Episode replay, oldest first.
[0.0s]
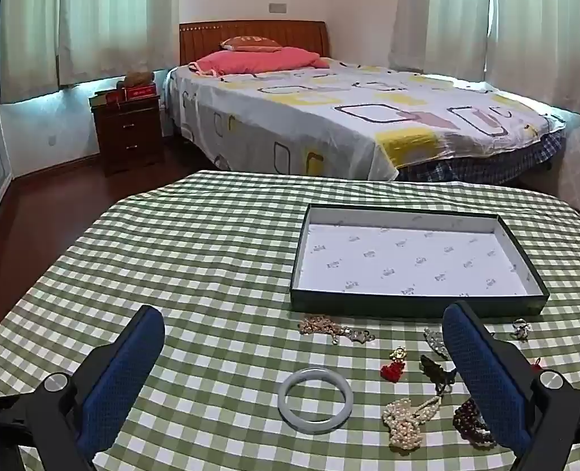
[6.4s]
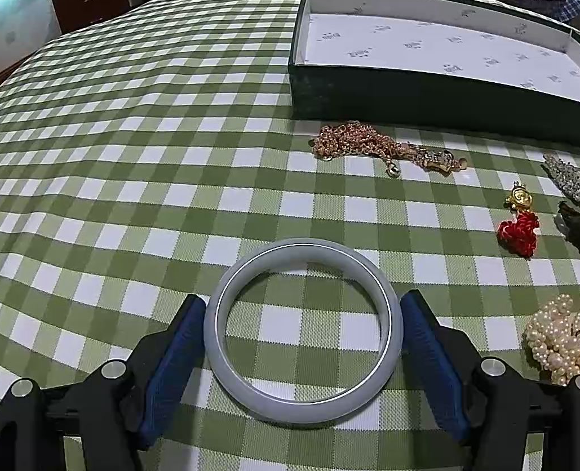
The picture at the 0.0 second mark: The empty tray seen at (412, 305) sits 372 millimetres from the camera.
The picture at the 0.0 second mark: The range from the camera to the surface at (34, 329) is 350 millimetres.
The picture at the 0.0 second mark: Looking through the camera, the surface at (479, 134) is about 1010 millimetres away.
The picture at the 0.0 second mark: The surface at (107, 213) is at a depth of 610 millimetres.
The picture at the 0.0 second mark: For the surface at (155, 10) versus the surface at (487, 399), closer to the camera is the surface at (487, 399).
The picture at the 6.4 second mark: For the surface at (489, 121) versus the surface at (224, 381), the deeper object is the surface at (489, 121).
